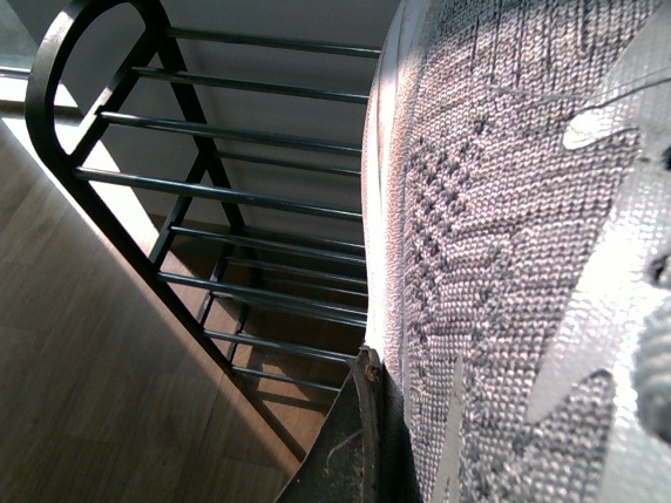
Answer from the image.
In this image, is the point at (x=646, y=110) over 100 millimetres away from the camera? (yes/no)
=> No
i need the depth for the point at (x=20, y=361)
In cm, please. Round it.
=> 78 centimetres
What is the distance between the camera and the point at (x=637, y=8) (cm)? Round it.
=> 7 centimetres
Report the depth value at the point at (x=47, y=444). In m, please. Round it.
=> 0.71 metres
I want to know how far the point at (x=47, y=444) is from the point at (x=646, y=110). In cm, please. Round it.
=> 87 centimetres
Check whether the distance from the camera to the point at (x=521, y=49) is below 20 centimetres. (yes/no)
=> Yes
